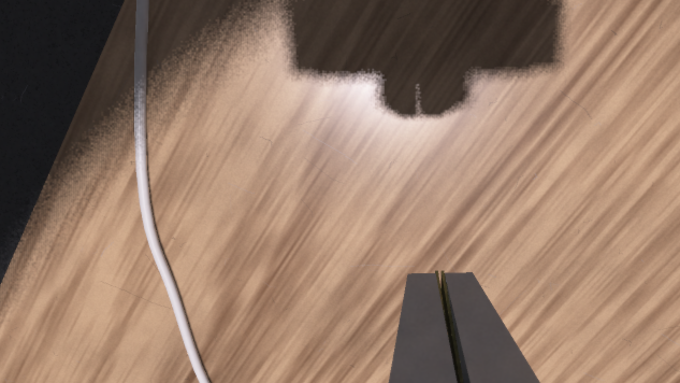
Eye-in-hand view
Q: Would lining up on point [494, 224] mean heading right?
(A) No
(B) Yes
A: B
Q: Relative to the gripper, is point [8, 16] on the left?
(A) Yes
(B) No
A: A
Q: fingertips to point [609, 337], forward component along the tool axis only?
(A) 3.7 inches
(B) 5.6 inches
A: A
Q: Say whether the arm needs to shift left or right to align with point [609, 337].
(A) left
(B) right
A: B
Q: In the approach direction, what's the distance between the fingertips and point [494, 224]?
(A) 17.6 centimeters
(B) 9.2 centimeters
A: B
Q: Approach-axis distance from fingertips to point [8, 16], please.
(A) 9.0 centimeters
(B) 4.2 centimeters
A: A
